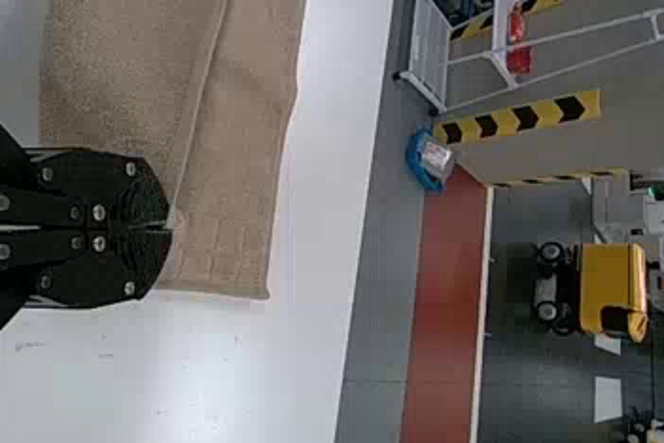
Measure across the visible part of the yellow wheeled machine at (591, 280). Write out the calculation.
True size ≈ 71.6 cm
Opposite edges: (590, 333), (592, 246)
Apparent size = √((592 - 590)² + (333 - 246)²) = 87 px
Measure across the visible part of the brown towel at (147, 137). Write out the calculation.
True size ≈ 20.4 cm
Opposite edges: (42, 128), (280, 149)
Apparent size = √((280 - 42)² + (149 - 128)²) = 239 px
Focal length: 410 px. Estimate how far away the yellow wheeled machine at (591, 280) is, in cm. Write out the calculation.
Distance = focal length · true size / apparent size = 410 · 71.6 / 87 = 337.4 cm
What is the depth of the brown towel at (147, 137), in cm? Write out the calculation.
Distance = focal length · true size / apparent size = 410 · 20.4 / 239 = 35.0 cm
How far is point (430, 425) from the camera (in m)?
2.165
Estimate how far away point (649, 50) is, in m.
1.694
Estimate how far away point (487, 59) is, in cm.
218.9
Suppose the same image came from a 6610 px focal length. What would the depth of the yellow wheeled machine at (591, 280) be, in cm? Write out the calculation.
Distance = focal length · true size / apparent size = 6610 · 71.6 / 87 = 5440.0 cm
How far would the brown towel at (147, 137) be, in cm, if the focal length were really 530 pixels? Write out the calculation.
Distance = focal length · true size / apparent size = 530 · 20.4 / 239 = 45.2 cm
